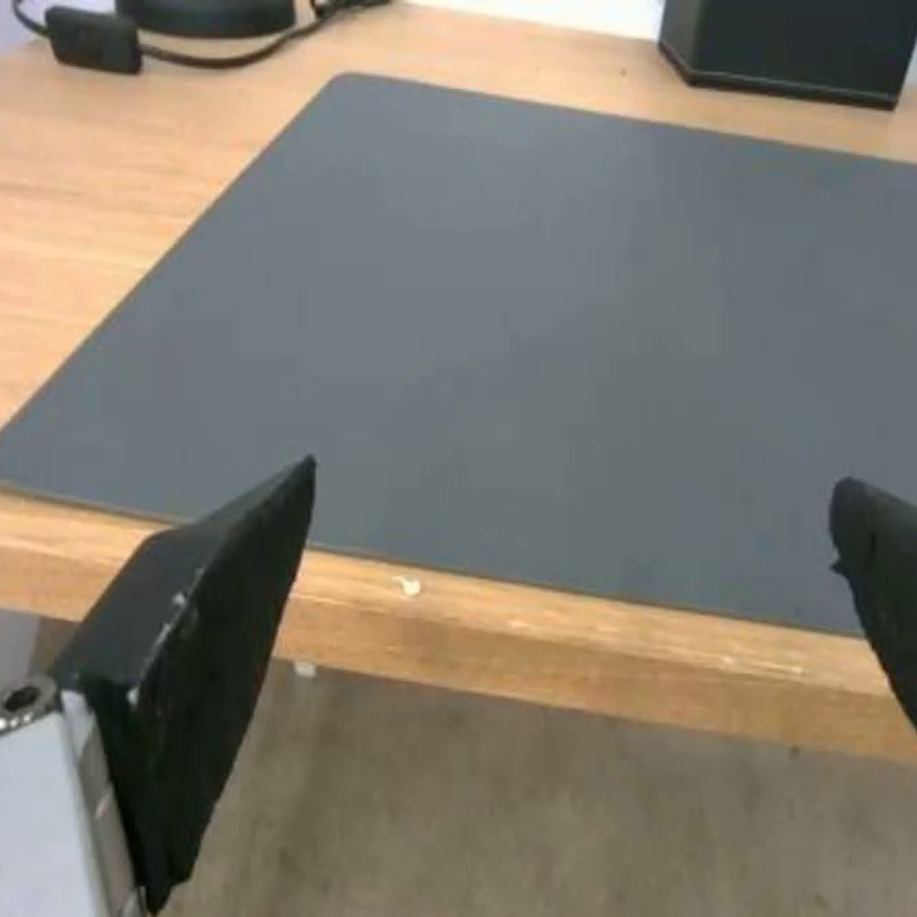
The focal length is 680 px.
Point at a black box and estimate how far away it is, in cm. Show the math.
Position in the image: (822, 50)
Edge pixels: (665, 54), (910, 54)
Apparent size = 910 - 665 = 245 px
Real size ≈ 21.2 cm
Distance = focal length × real size / apparent size = 680 × 21.2 / 245 = 58.8 cm
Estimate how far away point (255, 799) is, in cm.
98.9
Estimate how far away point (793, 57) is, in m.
0.585
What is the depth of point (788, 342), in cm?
29.5
